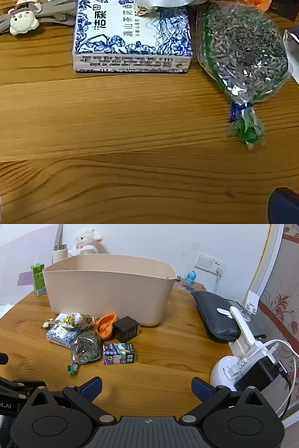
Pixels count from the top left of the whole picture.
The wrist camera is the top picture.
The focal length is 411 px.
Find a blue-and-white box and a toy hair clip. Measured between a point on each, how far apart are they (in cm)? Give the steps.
Blue-and-white box: at (132, 41), depth ≈ 21.5 cm
Toy hair clip: at (31, 14), depth ≈ 23.5 cm
Gap across the image ≈ 6.3 cm
Depth gap = 23.5 - 21.5 = 2.0 cm
Straight-line distance = √(gap across the image² + depth gap²) = √(6.3² + 2.0²) = 6.6 cm
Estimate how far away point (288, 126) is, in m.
0.215
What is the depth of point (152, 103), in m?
0.219
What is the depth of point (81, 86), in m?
0.224
